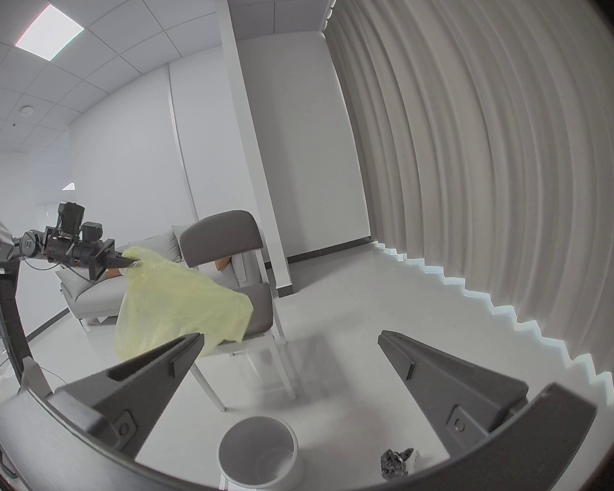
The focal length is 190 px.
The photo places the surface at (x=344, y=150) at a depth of 2.11 m.
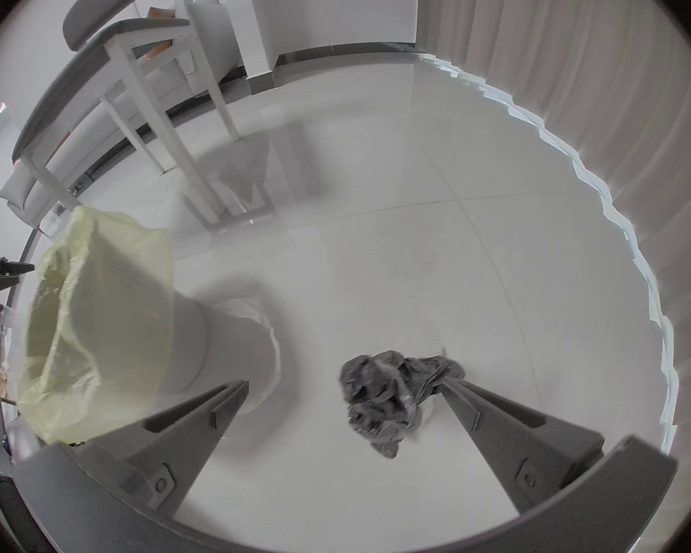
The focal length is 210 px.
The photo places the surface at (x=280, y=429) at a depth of 0.25 m.
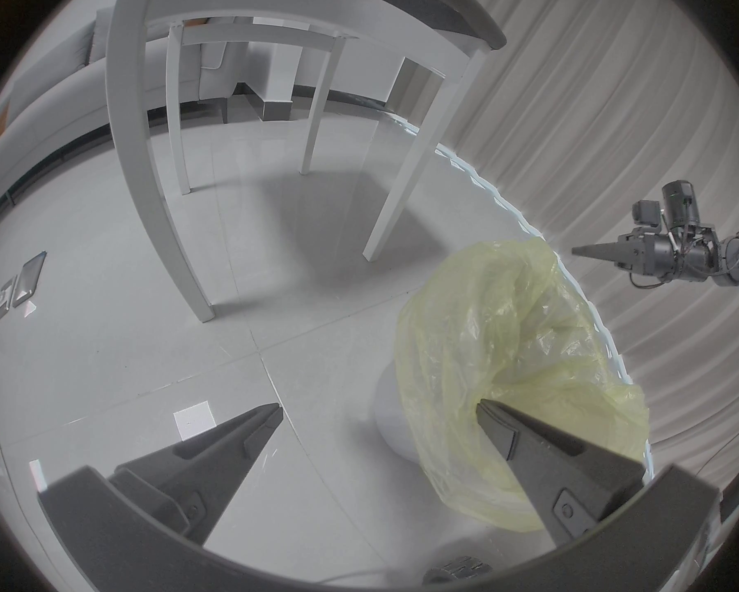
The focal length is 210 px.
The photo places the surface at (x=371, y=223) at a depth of 0.55 m.
